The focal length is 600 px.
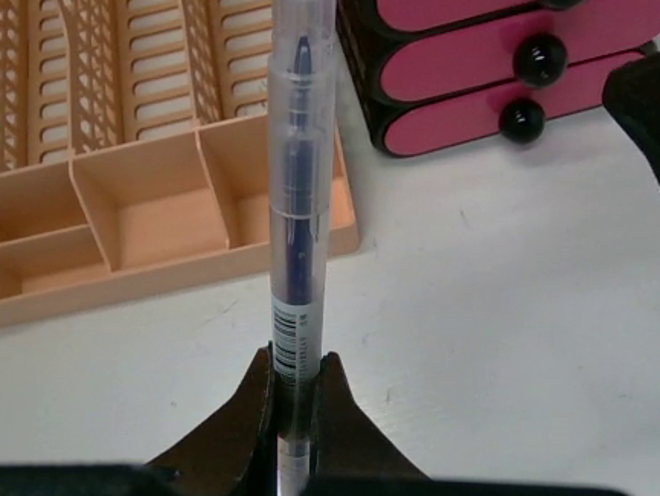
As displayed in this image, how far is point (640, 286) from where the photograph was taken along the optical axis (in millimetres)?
384

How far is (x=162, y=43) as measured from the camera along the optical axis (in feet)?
1.677

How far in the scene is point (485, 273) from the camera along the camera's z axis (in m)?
0.400

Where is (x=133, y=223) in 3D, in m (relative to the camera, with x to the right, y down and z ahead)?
(-0.137, -0.017, 0.417)

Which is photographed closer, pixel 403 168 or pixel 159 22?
pixel 403 168

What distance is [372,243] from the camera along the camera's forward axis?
41.9 cm

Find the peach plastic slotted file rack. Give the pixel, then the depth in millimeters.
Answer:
(72, 212), 406 millimeters

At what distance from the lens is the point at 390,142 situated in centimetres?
41.3

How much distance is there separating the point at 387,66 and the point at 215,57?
20.1 centimetres

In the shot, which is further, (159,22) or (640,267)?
(159,22)

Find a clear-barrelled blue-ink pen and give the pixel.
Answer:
(301,167)

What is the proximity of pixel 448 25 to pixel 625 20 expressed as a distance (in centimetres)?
11.0

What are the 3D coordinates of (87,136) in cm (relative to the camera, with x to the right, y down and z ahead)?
(-16.1, -7.4, 40.1)

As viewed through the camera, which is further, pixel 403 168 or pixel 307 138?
pixel 403 168

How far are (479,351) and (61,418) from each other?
281mm

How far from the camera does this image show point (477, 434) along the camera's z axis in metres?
0.358

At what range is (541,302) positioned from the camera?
1.271 ft

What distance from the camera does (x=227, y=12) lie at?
20.29 inches
